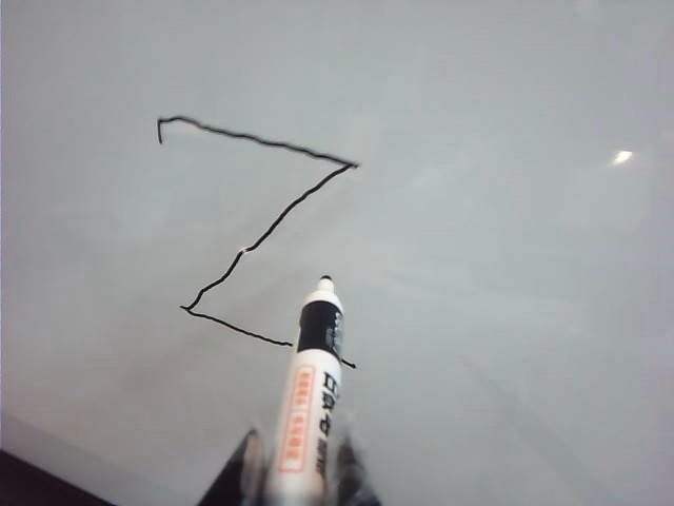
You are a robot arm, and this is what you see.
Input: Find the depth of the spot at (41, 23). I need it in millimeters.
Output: 452 millimeters.
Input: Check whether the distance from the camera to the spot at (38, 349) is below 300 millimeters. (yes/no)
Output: No.
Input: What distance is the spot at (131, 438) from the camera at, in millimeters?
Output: 513 millimeters.
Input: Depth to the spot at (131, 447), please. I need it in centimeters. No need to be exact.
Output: 51 centimeters.
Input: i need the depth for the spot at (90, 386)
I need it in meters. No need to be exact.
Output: 0.51 meters.
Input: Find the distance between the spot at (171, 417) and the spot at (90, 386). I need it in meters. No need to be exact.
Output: 0.09 meters.
